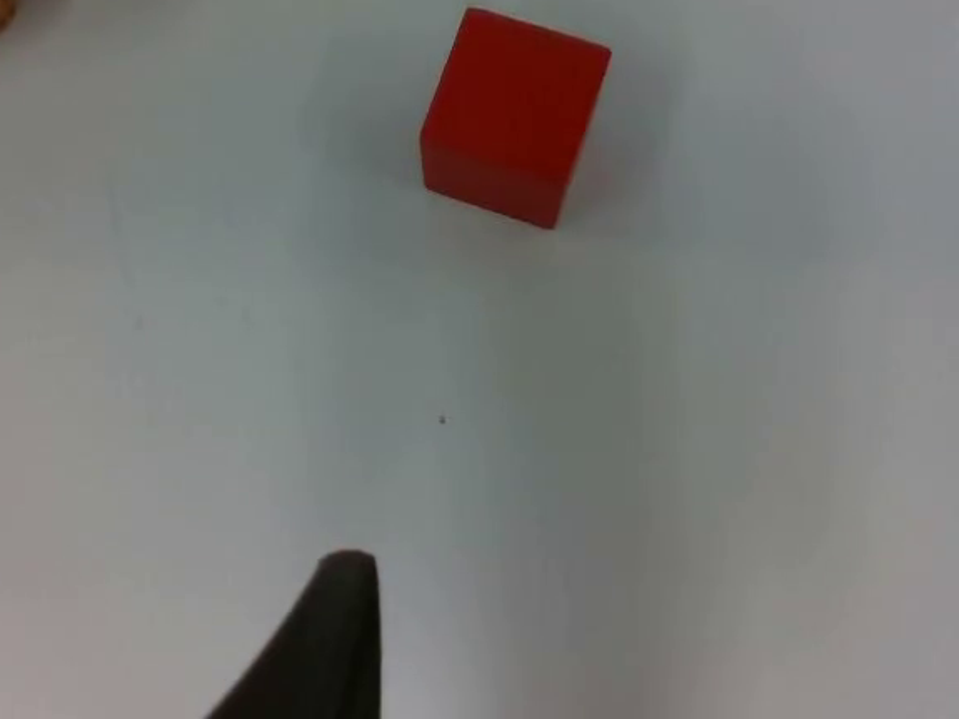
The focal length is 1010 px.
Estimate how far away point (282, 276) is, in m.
0.36
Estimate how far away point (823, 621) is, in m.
0.33
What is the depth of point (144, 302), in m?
0.36
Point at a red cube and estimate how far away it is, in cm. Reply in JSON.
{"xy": [512, 115], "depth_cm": 32.2}
